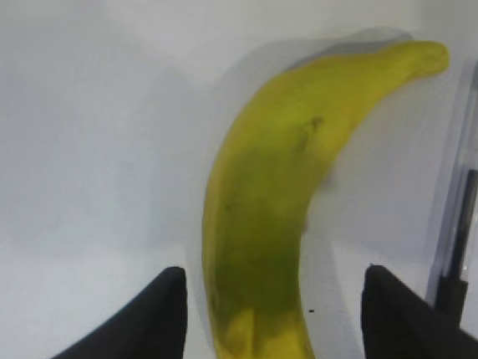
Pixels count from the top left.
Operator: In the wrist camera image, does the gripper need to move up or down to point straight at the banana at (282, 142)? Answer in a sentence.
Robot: That's a move up.
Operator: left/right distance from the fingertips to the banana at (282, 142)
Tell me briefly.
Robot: 0.1 inches to the right, more or less.
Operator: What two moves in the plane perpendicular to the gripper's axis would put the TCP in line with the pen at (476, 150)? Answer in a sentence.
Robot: Go 3.1 inches to the right and 1.1 inches up.
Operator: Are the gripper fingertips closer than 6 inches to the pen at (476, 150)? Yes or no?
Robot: yes
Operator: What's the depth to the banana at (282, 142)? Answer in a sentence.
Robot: The banana at (282, 142) sits about 4.9 inches away.
